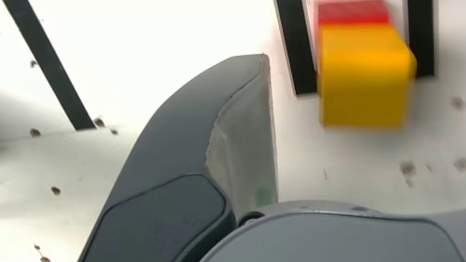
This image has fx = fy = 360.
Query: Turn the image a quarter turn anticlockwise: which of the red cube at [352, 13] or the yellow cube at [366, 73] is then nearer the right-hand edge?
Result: the yellow cube
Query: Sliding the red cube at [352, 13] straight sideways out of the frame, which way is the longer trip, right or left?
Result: left
